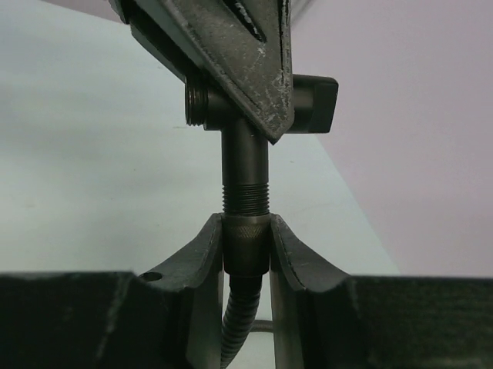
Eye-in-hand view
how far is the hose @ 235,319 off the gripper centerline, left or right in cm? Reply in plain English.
The left/right displacement of the hose @ 235,319 relative to the tool tip is 0.5cm left.
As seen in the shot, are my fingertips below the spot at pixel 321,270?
No.
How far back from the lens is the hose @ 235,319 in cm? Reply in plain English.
In this image, the depth of the hose @ 235,319 is roughly 12.8cm.
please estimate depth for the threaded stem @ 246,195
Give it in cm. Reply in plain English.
The photo places the threaded stem @ 246,195 at a depth of 12.0cm.
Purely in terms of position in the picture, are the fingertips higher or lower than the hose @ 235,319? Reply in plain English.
The fingertips are higher in the picture.
